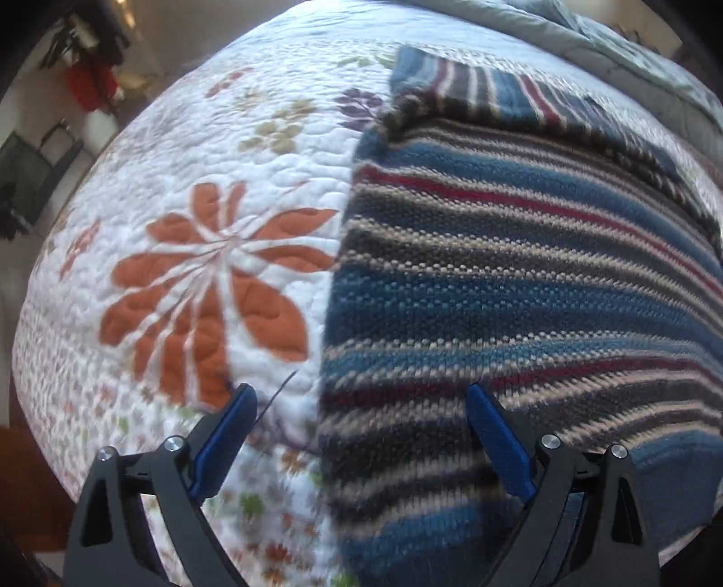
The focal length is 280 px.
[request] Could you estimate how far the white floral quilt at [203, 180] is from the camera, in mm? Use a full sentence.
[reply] Along the camera's viewing axis, the white floral quilt at [203, 180] is 177 mm out.
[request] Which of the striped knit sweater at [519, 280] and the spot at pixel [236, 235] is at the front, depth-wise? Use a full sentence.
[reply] In the comparison between the striped knit sweater at [519, 280] and the spot at pixel [236, 235], the closer to the camera is the striped knit sweater at [519, 280].
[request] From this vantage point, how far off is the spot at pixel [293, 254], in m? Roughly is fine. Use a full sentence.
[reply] The estimated depth of the spot at pixel [293, 254] from the camera is 0.15 m.
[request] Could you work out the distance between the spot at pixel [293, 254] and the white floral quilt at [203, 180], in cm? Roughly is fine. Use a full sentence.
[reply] The spot at pixel [293, 254] and the white floral quilt at [203, 180] are 12 cm apart.
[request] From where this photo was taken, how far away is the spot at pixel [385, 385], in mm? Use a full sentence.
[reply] Looking through the camera, the spot at pixel [385, 385] is about 108 mm away.
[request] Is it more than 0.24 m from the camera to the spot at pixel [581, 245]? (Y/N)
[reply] N
